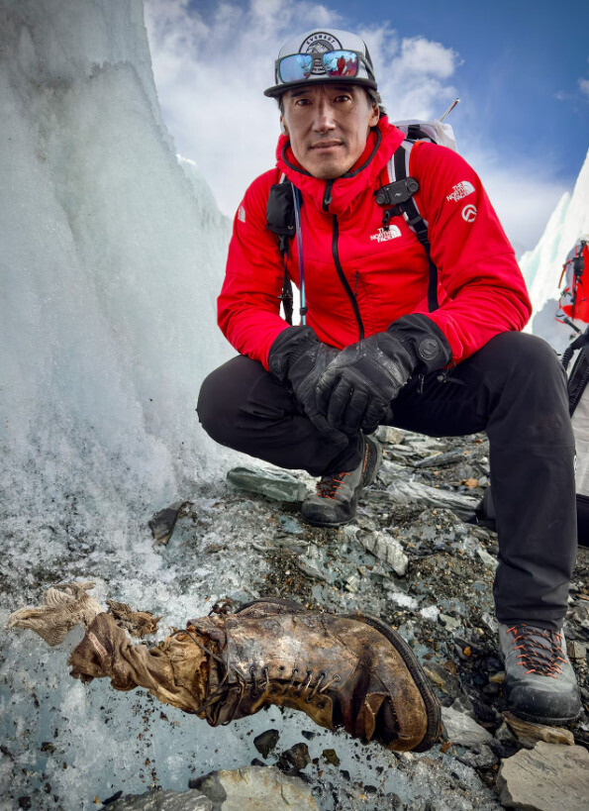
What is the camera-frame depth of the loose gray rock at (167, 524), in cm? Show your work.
Edges: (182, 501), (160, 544)
Actual size across the line of sight ≈ 8.1 cm
Size in pixels = √((182 - 160)² + (544 - 501)²) = 48 px
Focal length ≈ 640 px
Distance from the camera = focal length × actual size / size in pixels = 640 × 8.1 / 48 = 108.0 cm
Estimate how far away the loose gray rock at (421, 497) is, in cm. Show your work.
Edges: (370, 487), (477, 505)
Actual size across the line of sight ≈ 22.9 cm
Size in pixels = √((477 - 370)² + (505 - 487)²) = 109 px
Distance from the camera = focal length × actual size / size in pixels = 640 × 22.9 / 109 = 134.5 cm
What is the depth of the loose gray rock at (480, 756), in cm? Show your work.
Edges: (458, 758), (497, 758)
Actual size across the line of sight ≈ 4.7 cm
Size in pixels = 497 - 458 = 39 px
Distance from the camera = focal length × actual size / size in pixels = 640 × 4.7 / 39 = 77.1 cm
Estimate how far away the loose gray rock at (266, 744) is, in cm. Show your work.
Edges: (257, 751), (278, 730)
Actual size across the line of sight ≈ 3.5 cm
Size in pixels = √((278 - 257)² + (751 - 730)²) = 30 px
Distance from the camera = focal length × actual size / size in pixels = 640 × 3.5 / 30 = 74.7 cm
